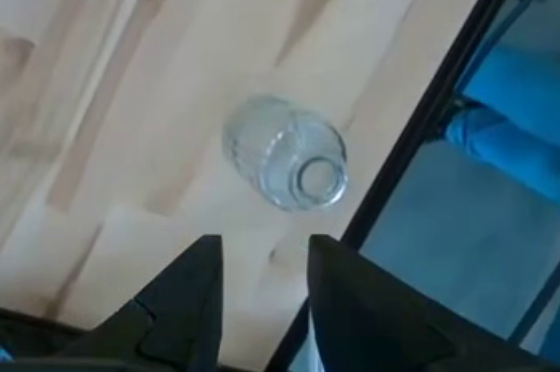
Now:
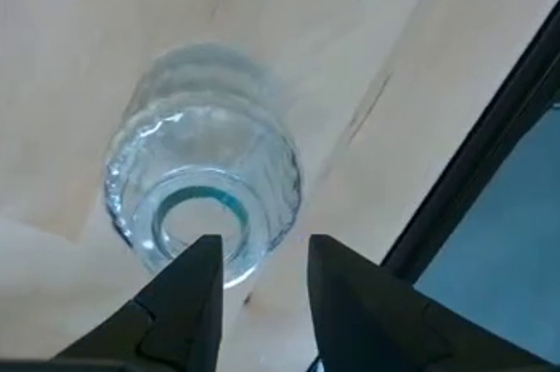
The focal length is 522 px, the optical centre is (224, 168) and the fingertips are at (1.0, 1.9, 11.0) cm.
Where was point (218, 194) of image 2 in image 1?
[329, 164]
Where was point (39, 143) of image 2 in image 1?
[160, 153]
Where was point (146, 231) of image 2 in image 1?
[285, 187]
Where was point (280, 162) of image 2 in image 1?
[339, 146]
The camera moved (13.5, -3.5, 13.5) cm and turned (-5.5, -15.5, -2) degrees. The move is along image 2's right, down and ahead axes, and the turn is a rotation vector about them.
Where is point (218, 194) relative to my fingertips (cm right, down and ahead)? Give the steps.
Same point in image 1: (329, 164)
Lens distortion: small
Corrected for the turn = (329, 164) rotated by (5.5, 15.5, 2) degrees = (491, 117)
Parallax in x = 491 - 218 = 273 px
Pixels from centre = 491 - 224 = 267 px
Depth = (focal length · move right - pixels from centre · move ahead) / parallax = (522 · 13.5 - 267 · 13.5) / 273 = (7047 - 3604.5) / 273 = 3442.5 / 273 = 12.6 cm
Right of the camera = (x - centre x) · depth / focal length = (218 - 224) · 12.6 / 522 = -0.1 cm
Down from the camera = (y - centre y) · depth / focal length = (194 - 168) · 12.6 / 522 = 0.6 cm
From the fingertips = (right, down, depth) - fingertips = (-0.1, 0.6, 12.6) - (1.0, 1.9, 11.0) = (-1.1, -1.3, 1.6) cm
Between the fingers? no
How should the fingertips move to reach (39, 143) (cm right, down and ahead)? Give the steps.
Same point in image 1: (160, 153)
Lens distortion: small
Corrected for the turn = (160, 153) rotated by (5.5, 15.5, 2) degrees = (304, 102)
Parallax in x = 304 - 39 = 265 px
Pixels from centre = 304 - 224 = 80 px
Depth = (focal length · move right - pixels from centre · move ahead) / parallax = (522 · 13.5 - 80 · 13.5) / 265 = (7047 - 1080) / 265 = 5967 / 265 = 22.5 cm
Right of the camera = (x - centre x) · depth / focal length = (39 - 224) · 22.5 / 522 = -8.0 cm
Down from the camera = (y - centre y) · depth / focal length = (143 - 168) · 22.5 / 522 = -1.1 cm
From the fingertips = (right, down, depth) - fingertips = (-8.0, -1.1, 22.5) - (1.0, 1.9, 11.0) = (-9.0, -3.0, 11.5) cm
Between the fingers? no
